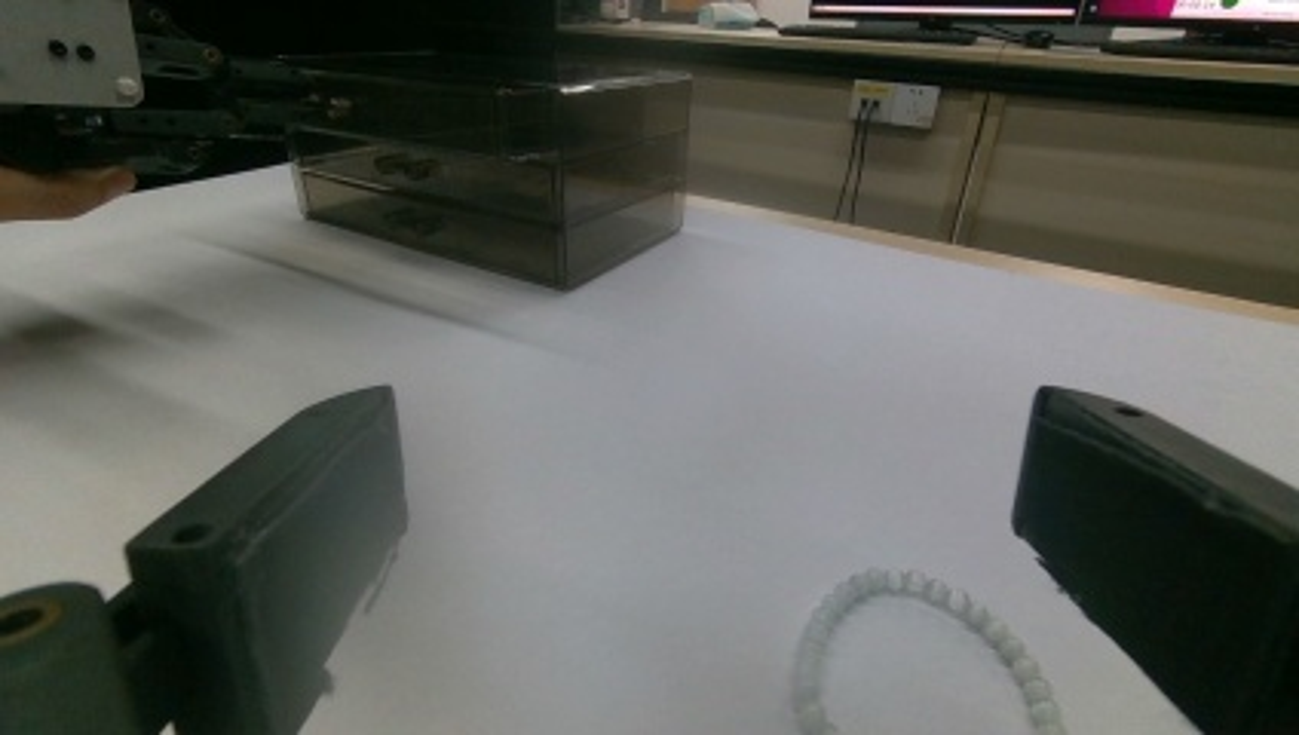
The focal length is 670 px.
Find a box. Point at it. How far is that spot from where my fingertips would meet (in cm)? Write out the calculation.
Where the fingertips would meet: pixel (701, 405), depth ≈ 11.2 cm
Box: pixel (494, 160), depth ≈ 35.0 cm
Ahead = object depth - fingertip depth = 35.0 - 11.2 = 23.8 cm
Right of the fingertips ≈ -9.0 cm
Down from the fingertips ≈ -11.5 cm
Straight-line distance = √(ahead² + right² + down²) = √(23.8² + (-9.0)² + (-11.5)²) = 27.9 cm
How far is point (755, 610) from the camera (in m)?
0.178
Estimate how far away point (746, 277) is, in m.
0.388
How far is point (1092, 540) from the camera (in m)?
0.084
